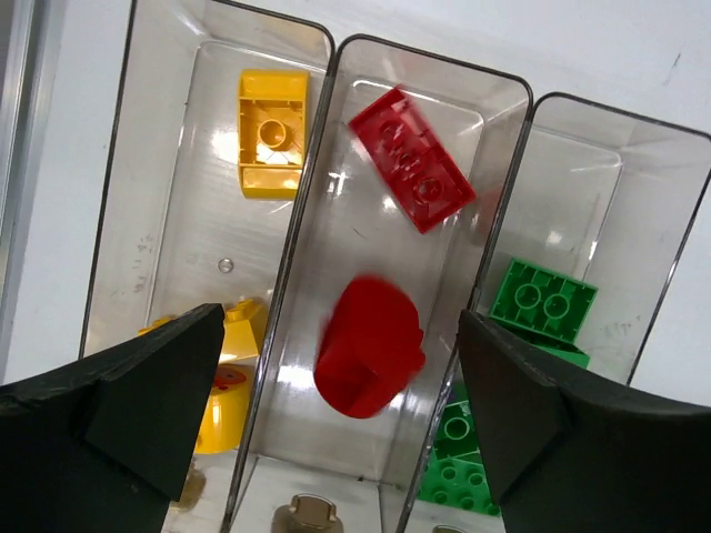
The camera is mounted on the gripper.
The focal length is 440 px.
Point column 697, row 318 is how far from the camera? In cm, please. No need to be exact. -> Depth: 24 centimetres.
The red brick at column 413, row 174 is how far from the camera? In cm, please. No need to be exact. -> Depth: 21 centimetres.
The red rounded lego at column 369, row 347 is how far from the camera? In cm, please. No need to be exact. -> Depth: 18 centimetres.
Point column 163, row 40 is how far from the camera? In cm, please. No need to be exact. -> Depth: 19 centimetres.
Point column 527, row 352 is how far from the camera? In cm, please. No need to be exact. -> Depth: 10 centimetres.
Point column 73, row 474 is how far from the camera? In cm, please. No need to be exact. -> Depth: 7 centimetres.
